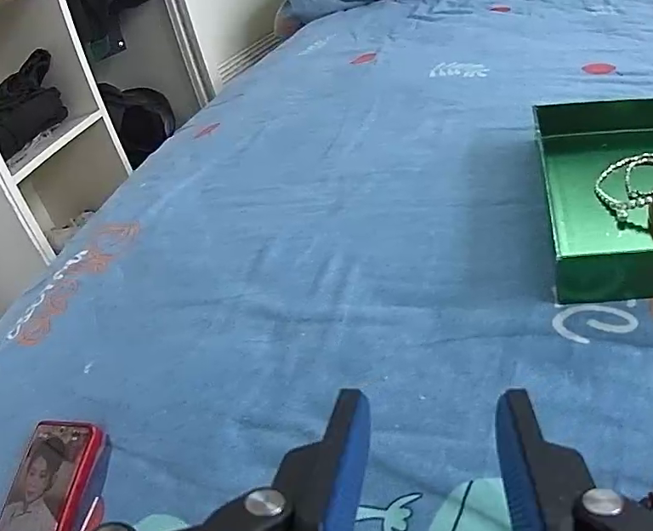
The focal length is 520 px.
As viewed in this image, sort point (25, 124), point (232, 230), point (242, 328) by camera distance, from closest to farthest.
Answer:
point (242, 328) → point (232, 230) → point (25, 124)

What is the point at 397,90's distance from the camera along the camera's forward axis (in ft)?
2.048

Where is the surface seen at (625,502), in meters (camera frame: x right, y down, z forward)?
(0.046, 0.039, 0.067)

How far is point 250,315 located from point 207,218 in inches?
7.03

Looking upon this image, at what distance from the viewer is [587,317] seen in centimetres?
25.8

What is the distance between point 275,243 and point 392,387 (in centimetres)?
19.0

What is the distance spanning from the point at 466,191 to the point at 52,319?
0.411m

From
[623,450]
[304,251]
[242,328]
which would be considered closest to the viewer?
[623,450]

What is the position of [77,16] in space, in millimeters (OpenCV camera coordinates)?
(-632, -584, 1064)

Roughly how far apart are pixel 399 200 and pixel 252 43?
4.332 ft

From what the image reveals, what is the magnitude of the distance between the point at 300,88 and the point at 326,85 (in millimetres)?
51

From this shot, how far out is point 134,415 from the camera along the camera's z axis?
33.1 centimetres

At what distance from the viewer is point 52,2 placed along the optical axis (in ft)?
3.243

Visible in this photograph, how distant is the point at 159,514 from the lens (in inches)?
10.38

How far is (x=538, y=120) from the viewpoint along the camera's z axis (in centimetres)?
41.8

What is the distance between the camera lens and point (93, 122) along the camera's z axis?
1.134 metres

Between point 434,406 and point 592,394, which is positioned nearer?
point 592,394

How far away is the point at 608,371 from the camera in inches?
9.06

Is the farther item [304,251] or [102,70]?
[102,70]

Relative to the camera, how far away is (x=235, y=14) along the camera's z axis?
1451 mm

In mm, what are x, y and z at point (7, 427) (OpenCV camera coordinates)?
(-279, 132, 370)

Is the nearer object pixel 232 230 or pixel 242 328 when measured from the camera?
pixel 242 328

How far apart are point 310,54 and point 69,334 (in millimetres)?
701
